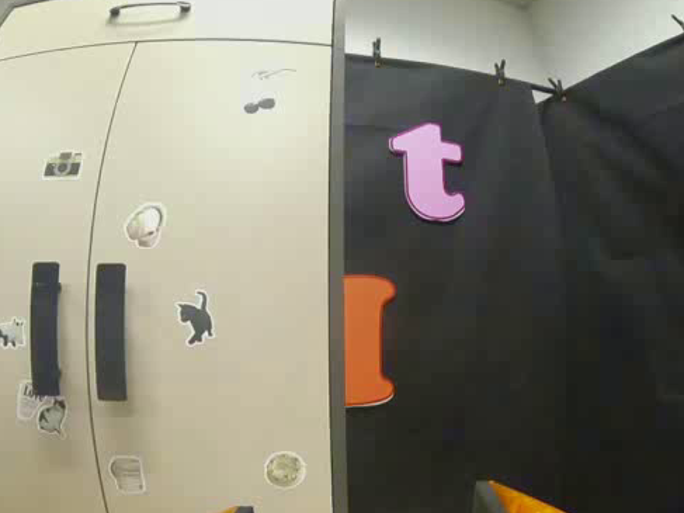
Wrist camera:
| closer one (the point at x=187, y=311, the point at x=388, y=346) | The point at x=187, y=311 |
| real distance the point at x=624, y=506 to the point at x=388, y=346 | 69.5 cm |
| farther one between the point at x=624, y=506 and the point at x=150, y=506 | The point at x=624, y=506 |
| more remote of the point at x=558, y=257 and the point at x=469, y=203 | The point at x=469, y=203 |
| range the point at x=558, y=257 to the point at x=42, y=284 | 102.7 cm |
